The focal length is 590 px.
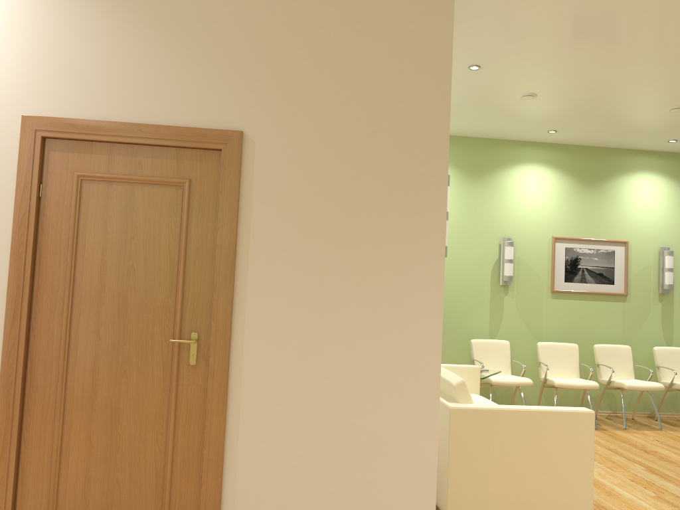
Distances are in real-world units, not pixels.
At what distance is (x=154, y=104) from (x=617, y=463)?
15.4ft

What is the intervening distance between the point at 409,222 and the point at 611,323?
17.8 feet

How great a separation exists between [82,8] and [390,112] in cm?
158

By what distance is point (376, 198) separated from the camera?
294 cm

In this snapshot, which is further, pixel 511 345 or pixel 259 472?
pixel 511 345

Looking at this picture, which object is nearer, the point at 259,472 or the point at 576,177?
the point at 259,472

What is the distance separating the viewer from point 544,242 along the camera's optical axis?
7.30m

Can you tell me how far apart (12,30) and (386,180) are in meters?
1.92

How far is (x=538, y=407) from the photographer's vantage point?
346 centimetres

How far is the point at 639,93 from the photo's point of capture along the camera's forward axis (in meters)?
5.51

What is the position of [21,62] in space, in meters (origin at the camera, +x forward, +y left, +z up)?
(2.80, 1.51, 0.92)

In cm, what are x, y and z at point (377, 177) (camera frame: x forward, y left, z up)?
(294, -19, 39)

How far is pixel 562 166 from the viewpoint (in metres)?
7.38

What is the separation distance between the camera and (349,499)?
2838mm

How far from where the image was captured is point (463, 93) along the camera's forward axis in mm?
5762

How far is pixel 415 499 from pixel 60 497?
1.66 meters

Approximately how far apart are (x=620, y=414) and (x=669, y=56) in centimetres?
446

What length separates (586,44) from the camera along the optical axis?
4.54 metres

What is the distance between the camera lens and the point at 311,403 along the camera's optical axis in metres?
2.84

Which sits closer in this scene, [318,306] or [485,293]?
[318,306]

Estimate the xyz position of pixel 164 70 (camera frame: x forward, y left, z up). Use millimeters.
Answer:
(2863, 854, 896)
